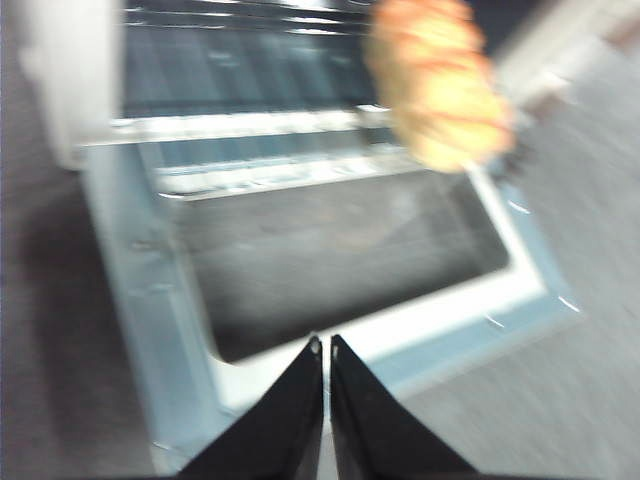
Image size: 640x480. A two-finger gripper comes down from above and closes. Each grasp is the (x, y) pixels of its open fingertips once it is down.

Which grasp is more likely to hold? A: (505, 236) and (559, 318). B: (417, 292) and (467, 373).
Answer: B

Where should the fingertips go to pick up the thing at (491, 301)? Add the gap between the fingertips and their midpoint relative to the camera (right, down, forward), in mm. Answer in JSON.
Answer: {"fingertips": [[452, 276], [496, 363]], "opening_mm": 69, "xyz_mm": [107, 58, 334]}

